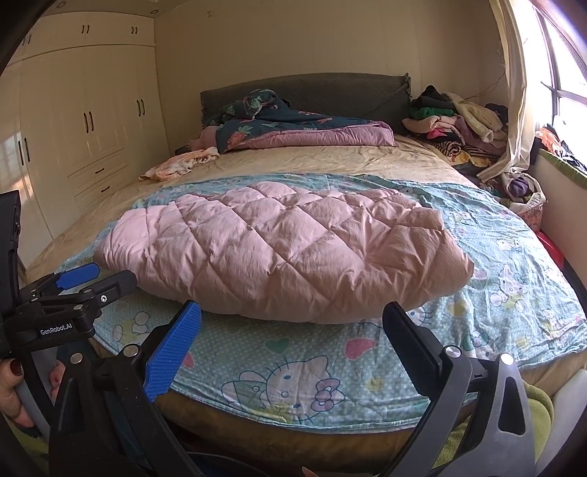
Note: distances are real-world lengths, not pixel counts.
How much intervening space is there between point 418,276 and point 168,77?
3.257 metres

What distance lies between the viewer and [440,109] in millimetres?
1293

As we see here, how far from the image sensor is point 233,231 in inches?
11.08

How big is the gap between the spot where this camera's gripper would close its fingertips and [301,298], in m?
0.100

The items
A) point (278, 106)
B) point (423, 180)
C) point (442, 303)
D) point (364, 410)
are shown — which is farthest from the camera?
point (278, 106)

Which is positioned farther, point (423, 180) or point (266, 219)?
point (423, 180)

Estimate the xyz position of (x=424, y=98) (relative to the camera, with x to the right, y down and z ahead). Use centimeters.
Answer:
(107.9, -116.1, 132.6)

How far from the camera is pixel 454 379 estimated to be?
4.9 centimetres

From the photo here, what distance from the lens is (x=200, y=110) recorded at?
2219 millimetres

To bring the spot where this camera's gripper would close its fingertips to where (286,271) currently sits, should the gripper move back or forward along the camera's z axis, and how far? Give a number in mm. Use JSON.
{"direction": "forward", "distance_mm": 105}

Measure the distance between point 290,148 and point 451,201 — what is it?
1.033 meters

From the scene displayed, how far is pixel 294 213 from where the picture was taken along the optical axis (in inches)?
11.72

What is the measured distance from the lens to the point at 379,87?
165.8 centimetres

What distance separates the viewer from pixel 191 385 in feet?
0.714

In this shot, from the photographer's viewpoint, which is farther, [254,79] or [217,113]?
[254,79]

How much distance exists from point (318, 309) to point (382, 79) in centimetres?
233.8

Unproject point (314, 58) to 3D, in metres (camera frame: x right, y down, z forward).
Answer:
(0.231, -1.869, 1.741)

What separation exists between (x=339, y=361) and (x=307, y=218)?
0.182 meters

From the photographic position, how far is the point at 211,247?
264mm

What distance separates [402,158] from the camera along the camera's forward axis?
99.2 centimetres

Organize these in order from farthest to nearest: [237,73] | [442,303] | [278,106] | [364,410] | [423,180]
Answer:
[237,73] > [278,106] > [423,180] > [442,303] > [364,410]

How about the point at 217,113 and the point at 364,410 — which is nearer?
the point at 364,410

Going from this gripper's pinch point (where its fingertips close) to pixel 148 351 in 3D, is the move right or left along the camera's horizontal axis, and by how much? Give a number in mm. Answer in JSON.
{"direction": "left", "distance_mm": 60}

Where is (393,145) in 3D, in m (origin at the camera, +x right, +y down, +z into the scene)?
(0.642, -0.607, 1.235)

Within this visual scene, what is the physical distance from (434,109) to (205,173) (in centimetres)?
176.4

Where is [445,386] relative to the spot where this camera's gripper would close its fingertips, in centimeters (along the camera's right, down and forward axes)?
(4.9, 1.1, -8.1)

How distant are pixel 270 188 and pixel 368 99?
194.1 centimetres
